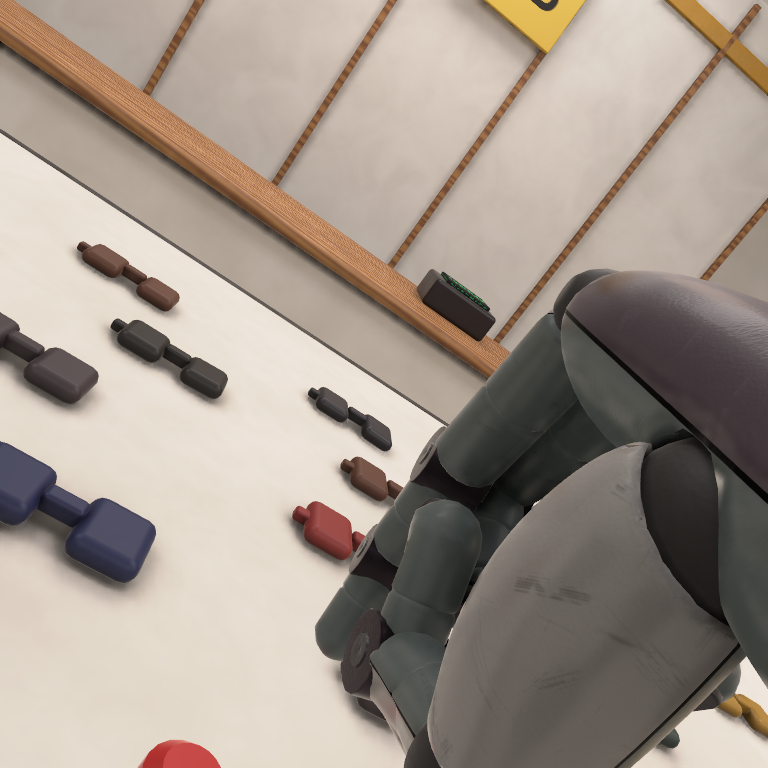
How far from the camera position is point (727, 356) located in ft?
0.277

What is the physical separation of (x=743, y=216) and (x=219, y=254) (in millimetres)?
3410

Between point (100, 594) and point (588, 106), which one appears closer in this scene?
point (100, 594)

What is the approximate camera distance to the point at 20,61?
253.5cm

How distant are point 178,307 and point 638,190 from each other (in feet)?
12.760

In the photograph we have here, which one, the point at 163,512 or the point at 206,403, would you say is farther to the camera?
the point at 206,403

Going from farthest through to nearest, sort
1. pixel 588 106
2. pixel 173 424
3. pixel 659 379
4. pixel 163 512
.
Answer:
pixel 588 106 > pixel 173 424 > pixel 163 512 > pixel 659 379

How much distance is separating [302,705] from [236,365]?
622mm

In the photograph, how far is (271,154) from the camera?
414.6cm

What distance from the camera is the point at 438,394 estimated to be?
3.048 meters

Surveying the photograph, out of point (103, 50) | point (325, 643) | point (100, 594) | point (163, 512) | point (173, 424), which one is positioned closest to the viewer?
point (325, 643)

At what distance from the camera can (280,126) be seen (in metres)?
4.098

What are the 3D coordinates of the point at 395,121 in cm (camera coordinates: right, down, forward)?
(6.8, -155.0, 412.7)

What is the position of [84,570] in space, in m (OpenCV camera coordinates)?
(-0.225, 0.140, 0.525)

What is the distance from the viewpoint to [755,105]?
421.9 centimetres

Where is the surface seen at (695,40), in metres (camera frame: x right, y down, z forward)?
(1.818, -2.005, 4.079)

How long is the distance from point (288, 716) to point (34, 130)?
8.842ft

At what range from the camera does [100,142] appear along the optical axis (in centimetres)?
263.4

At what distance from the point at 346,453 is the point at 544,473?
90.5 centimetres

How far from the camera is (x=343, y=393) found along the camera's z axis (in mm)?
1302

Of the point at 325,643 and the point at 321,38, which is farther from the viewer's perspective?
the point at 321,38

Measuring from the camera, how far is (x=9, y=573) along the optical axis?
1.572 ft

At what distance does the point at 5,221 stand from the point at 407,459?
2.348 ft
